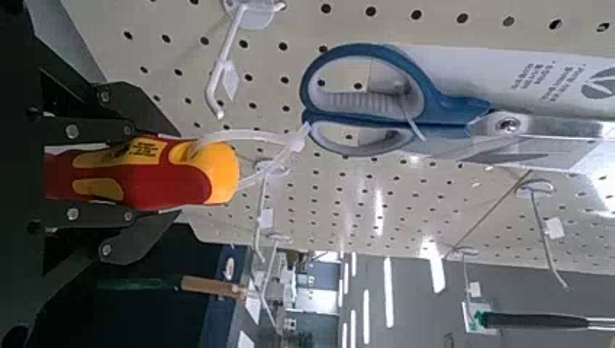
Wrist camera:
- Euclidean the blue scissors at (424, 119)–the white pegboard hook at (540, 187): 25.8 centimeters
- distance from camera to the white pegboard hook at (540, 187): 32.4 centimeters
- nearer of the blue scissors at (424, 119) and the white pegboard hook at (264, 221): the blue scissors
